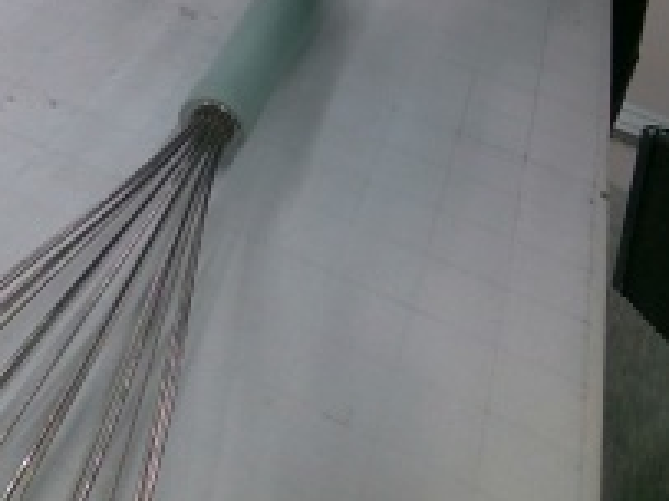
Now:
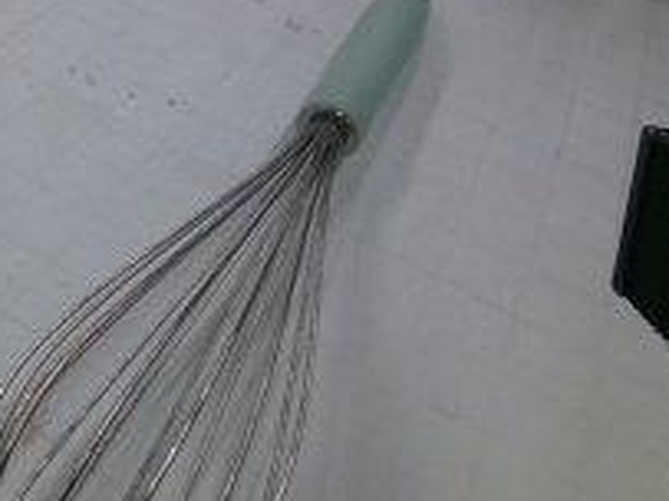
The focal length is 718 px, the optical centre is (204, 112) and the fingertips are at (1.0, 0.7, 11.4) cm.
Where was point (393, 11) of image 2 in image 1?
out of view
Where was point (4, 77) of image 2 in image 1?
out of view
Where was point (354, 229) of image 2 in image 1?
[245, 227]
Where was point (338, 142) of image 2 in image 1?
[223, 137]
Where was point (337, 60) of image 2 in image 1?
[227, 48]
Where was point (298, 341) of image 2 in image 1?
[172, 354]
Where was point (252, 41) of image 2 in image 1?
[143, 31]
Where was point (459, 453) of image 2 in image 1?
[349, 462]
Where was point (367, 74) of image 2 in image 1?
[256, 61]
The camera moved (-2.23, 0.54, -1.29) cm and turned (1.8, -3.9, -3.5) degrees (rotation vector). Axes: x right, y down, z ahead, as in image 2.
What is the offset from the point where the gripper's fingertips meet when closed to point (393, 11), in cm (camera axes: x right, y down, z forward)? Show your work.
Match in image 1: out of view, so can't triangulate
Depth ~ 27.8 cm
Right of the camera = (x - centre x) * depth / focal length = (393 - 204) * 27.8 / 718 = 7.3 cm
Down from the camera = (y - centre y) * depth / focal length = (11 - 112) * 27.8 / 718 = -3.9 cm
Offset = (right, down, depth) - fingertips = (7.3, -3.9, 27.8) - (1.0, 0.7, 11.4) = (6.3, -4.6, 16.4) cm
Between the fingers? no
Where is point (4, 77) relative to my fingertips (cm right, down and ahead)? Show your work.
Match in image 1: out of view, so can't triangulate
Depth ~ 25.5 cm
Right of the camera = (x - centre x) * depth / focal length = (4 - 204) * 25.5 / 718 = -7.1 cm
Down from the camera = (y - centre y) * depth / focal length = (77 - 112) * 25.5 / 718 = -1.2 cm
Offset = (right, down, depth) - fingertips = (-7.1, -1.2, 25.5) - (1.0, 0.7, 11.4) = (-8.1, -1.9, 14.1) cm
Between the fingers? no
